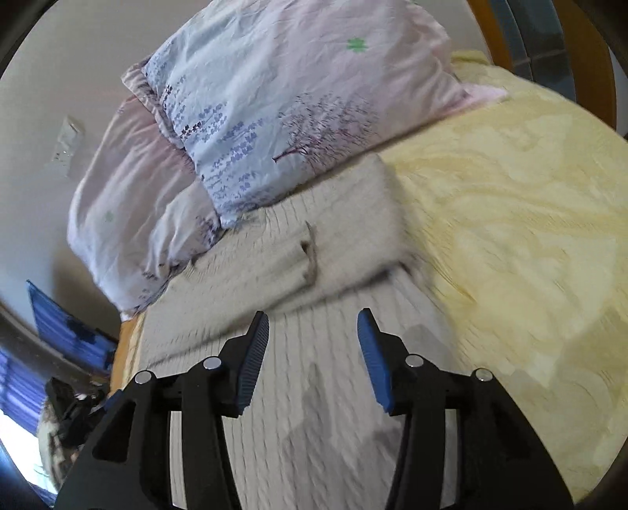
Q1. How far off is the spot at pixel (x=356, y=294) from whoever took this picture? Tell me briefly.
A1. The depth is 175 millimeters.

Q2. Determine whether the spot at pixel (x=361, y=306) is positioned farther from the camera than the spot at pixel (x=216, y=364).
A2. Yes.

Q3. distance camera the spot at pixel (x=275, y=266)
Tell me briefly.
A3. Somewhere near 252 millimeters.

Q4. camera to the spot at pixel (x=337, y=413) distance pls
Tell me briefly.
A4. 127 millimeters, roughly.

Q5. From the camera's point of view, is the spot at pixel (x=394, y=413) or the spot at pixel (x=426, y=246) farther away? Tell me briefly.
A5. The spot at pixel (x=426, y=246) is further away.

